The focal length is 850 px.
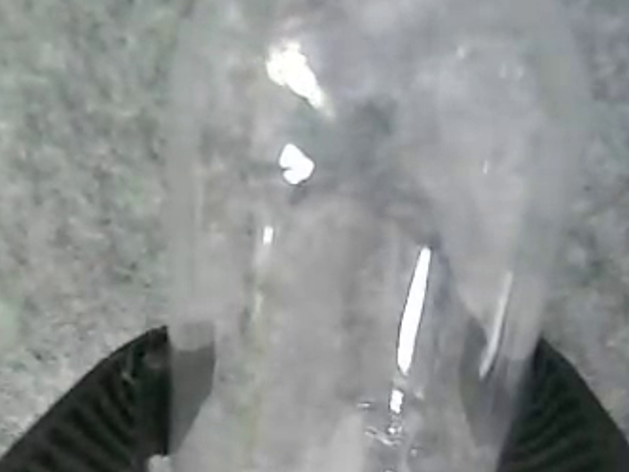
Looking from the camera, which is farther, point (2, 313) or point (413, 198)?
point (2, 313)

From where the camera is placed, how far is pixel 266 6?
0.099 m

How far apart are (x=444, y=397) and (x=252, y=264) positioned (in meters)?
0.032

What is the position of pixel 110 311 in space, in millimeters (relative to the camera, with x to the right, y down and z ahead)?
(-32, 12, 135)

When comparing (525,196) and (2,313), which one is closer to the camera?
(525,196)

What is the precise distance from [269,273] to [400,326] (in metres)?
0.019

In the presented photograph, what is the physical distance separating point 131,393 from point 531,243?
2.11 inches

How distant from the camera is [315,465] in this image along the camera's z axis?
0.417ft

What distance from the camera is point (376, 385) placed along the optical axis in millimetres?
118

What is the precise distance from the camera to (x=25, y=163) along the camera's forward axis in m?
0.124

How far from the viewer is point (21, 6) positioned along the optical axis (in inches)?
4.42

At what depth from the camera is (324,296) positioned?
0.114 m

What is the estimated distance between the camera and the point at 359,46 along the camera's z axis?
0.097m

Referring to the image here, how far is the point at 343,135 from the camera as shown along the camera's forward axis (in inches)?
4.03

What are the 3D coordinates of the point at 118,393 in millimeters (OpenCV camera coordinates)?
(-24, 19, 108)

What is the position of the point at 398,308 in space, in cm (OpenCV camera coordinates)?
(1.1, 0.9, 11.2)

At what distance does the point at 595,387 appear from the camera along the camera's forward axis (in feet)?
0.404

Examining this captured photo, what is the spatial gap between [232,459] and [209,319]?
0.078 feet

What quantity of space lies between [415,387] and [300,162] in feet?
0.117

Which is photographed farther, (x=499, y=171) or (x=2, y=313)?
(x=2, y=313)
